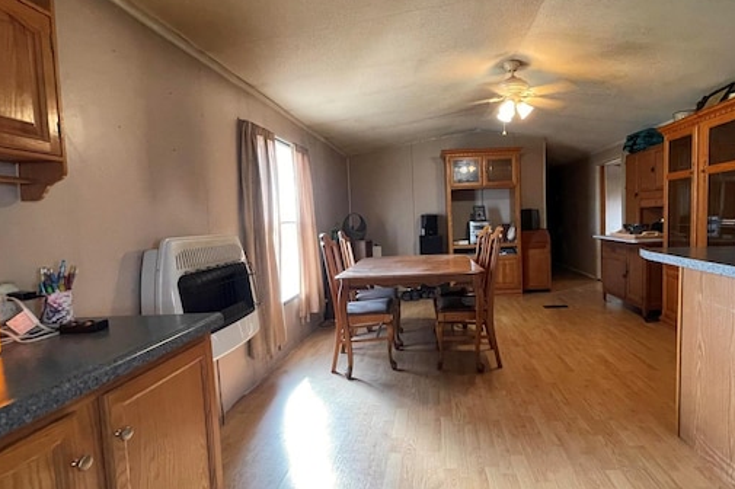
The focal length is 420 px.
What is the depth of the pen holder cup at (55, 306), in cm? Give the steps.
Edge pixels: (58, 290), (58, 326)
True size ≈ 10.9 cm
Size in the image = 326 − 290 = 36 px
Depth = focal length × true size / size in the image = 420 × 10.9 / 36 = 127.2 cm
